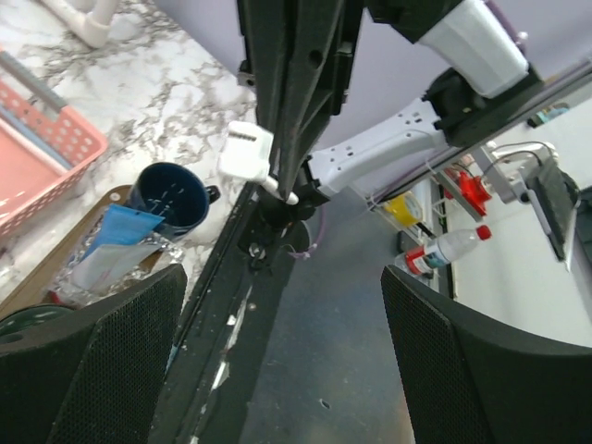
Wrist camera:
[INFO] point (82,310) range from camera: 96 millimetres.
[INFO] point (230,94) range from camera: 765 millimetres.
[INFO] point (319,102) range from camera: 230 millimetres.
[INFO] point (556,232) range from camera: 596 millimetres.
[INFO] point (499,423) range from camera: 67 millimetres.
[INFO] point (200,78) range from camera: 722 millimetres.
